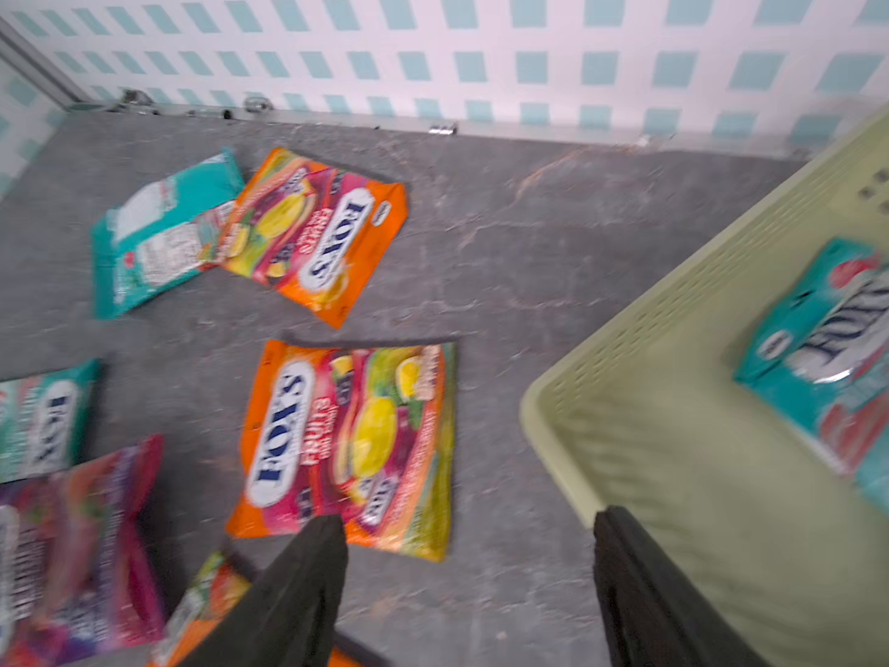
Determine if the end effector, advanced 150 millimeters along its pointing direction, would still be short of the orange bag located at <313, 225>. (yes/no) yes
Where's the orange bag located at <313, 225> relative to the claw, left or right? left
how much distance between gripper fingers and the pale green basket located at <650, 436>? ~205 millimeters
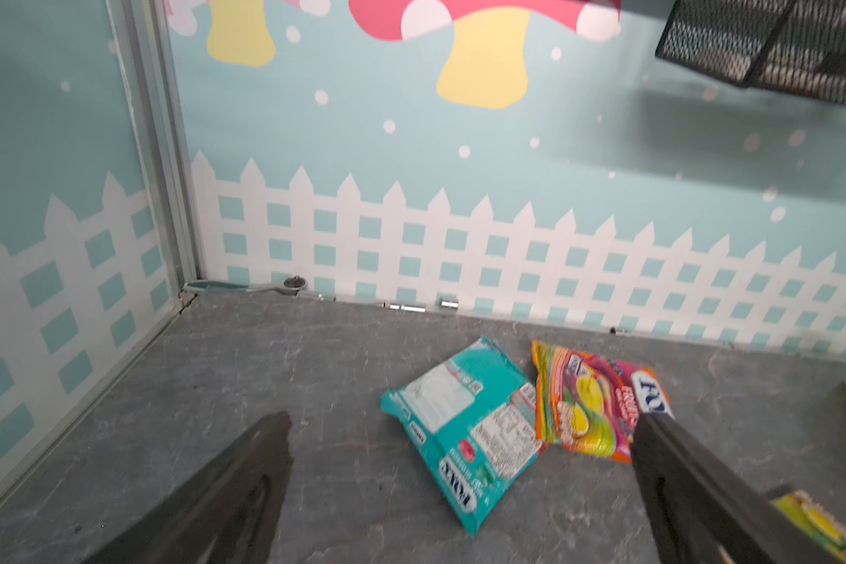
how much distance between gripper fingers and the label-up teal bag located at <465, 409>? ~273 millimeters
